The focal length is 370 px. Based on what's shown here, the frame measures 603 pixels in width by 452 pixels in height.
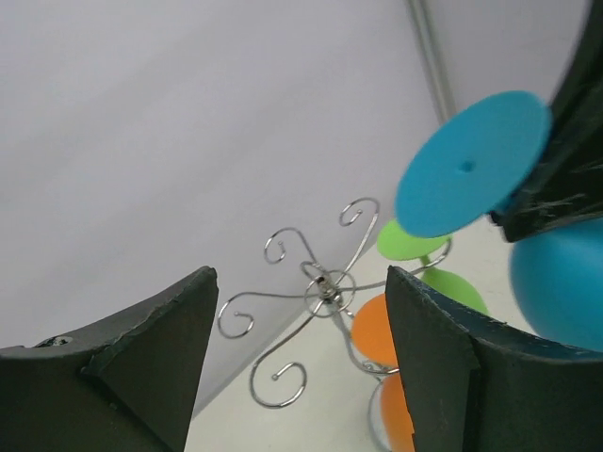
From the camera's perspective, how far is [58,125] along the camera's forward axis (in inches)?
20.25

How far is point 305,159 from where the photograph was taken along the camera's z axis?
2.447ft

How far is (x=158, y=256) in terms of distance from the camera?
0.65m

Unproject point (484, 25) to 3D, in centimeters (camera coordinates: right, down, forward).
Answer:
(34.6, -38.6, 69.1)

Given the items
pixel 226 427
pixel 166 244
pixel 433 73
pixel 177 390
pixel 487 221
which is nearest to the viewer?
pixel 177 390

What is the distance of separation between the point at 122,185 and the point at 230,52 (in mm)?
280

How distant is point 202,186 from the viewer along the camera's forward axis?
0.65 meters

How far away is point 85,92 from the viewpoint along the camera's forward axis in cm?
51.8

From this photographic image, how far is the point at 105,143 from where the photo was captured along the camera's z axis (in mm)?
551

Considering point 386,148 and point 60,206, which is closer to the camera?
point 60,206

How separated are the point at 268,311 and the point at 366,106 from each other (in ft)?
1.60

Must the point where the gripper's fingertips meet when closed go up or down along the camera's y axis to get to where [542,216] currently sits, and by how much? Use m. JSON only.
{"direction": "up", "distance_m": 0.024}

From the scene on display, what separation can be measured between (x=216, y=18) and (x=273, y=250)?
1.416ft

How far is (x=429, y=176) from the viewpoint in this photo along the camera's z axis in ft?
0.59

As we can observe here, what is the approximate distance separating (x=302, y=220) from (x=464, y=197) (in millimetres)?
638

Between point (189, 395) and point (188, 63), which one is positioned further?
point (188, 63)

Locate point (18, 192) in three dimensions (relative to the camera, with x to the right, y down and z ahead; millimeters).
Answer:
(-398, -52, 513)

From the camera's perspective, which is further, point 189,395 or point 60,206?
point 60,206

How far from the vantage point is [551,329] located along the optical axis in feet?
0.62

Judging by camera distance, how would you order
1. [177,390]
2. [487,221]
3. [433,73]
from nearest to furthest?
[177,390], [487,221], [433,73]

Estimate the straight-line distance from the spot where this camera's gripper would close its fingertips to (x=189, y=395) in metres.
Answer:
0.06

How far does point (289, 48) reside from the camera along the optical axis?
0.66 meters

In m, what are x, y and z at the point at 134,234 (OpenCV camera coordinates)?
(-0.279, 0.007, 0.613)

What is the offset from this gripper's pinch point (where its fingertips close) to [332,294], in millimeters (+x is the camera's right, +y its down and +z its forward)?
(30, 47, 223)

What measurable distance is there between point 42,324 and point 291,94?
57.2 cm

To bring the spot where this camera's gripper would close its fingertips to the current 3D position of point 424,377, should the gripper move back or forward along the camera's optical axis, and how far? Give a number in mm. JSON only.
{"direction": "back", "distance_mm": 48}

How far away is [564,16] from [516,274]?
0.61 m
